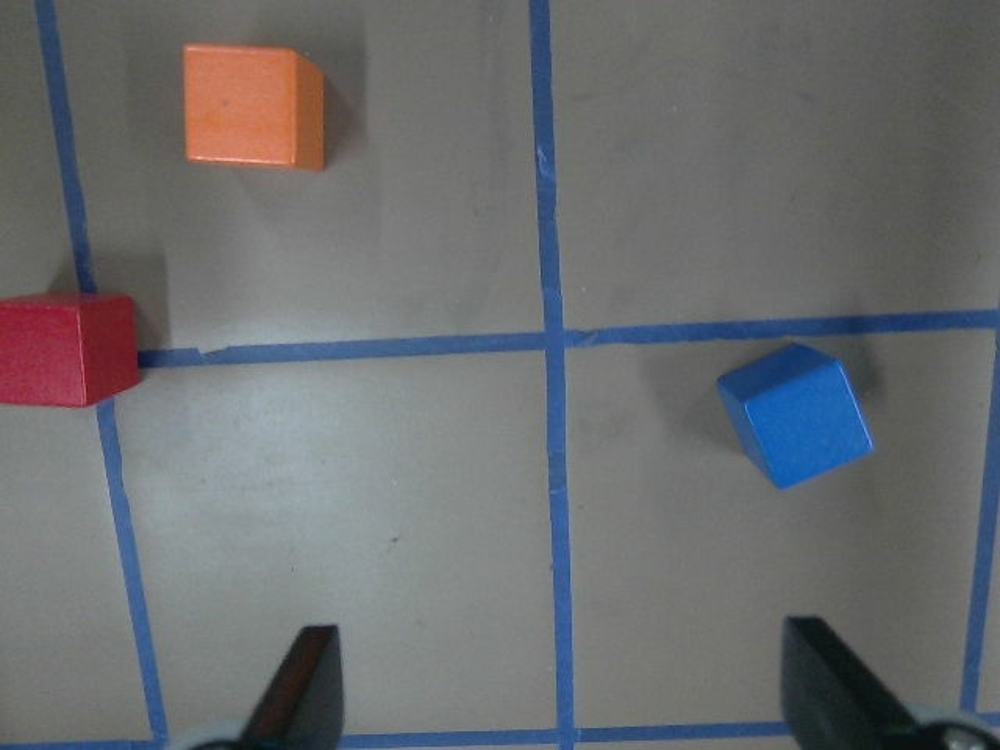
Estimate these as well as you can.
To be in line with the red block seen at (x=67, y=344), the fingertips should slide 0.216 m to the left.
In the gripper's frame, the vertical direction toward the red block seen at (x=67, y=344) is up.
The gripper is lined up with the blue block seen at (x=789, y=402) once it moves 0.119 m to the right and 0.028 m up.
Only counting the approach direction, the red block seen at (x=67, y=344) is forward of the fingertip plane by 0.181 m.
